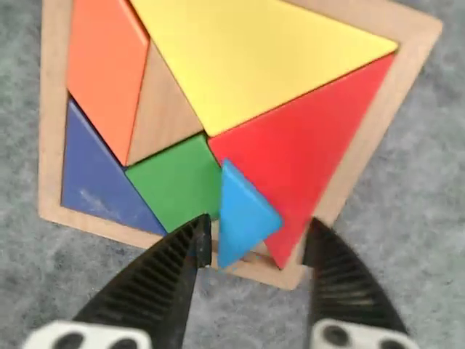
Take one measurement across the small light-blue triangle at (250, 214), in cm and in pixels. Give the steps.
True span ~ 2.5 cm
Opposite edges: (220, 213), (280, 216)
Span in the image = sqrt((280 - 220)**2 + (216 - 213)**2) = 60 px
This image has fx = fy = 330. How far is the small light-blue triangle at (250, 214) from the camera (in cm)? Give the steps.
Depth = focal length * true span / span in the image = 330 * 2.5 / 60 = 13.8 cm
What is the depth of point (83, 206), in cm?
15.0
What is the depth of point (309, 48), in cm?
11.5
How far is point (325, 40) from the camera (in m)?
0.113
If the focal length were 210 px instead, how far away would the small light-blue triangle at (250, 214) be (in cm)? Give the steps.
Depth = focal length * true span / span in the image = 210 * 2.5 / 60 = 8.8 cm
